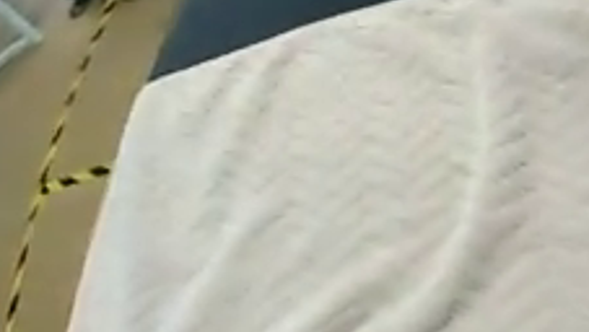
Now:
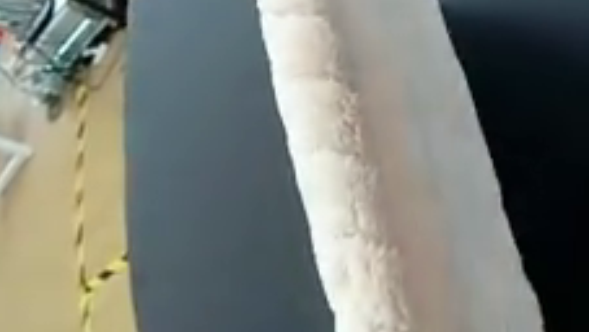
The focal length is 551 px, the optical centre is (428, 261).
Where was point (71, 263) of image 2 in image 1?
[38, 160]
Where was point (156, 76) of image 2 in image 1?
out of view
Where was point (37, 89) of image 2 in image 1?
out of view
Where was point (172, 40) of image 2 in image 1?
out of view
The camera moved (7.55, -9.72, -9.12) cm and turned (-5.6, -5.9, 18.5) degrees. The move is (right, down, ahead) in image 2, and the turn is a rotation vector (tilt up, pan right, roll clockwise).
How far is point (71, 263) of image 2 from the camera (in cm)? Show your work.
In image 1: (38, 160)
Lens distortion: too large to triangulate
Depth by eye ~ 182.6 cm
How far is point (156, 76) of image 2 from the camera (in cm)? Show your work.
In image 1: out of view, so can't triangulate
Depth by eye ~ 55.4 cm
